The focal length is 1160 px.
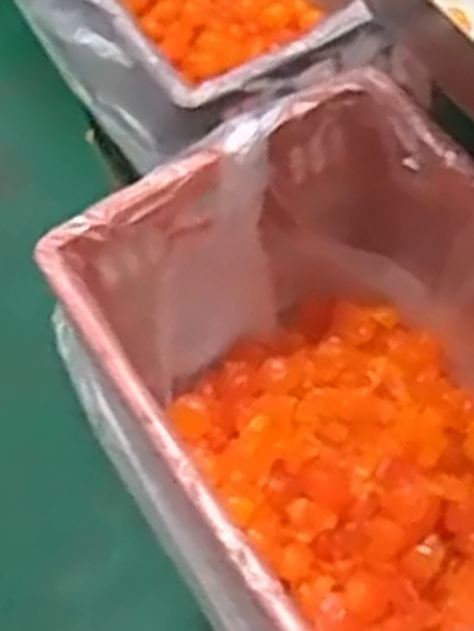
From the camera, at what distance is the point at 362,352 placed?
0.998 m

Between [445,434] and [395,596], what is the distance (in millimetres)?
139

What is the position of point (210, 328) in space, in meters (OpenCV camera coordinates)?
(-0.022, 0.010, 1.001)

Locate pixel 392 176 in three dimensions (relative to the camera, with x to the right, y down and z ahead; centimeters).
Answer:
(12.8, -11.4, 94.5)

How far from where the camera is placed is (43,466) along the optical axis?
6.666ft

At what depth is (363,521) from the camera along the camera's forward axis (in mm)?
897

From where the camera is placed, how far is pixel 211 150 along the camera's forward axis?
0.876 m

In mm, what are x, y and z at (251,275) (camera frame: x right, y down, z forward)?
(13, -35, 995)

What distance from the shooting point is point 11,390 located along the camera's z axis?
202.8 centimetres

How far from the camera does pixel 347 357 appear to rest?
0.992 metres

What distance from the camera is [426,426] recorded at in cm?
93.6

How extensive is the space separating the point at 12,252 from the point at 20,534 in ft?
1.547

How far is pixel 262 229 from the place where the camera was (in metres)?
0.971

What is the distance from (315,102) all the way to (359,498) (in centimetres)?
30.7

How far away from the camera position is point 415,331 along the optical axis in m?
1.000

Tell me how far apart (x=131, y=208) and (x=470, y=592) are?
1.283 ft

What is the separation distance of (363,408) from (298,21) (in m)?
0.521

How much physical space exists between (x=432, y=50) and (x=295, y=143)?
175 mm
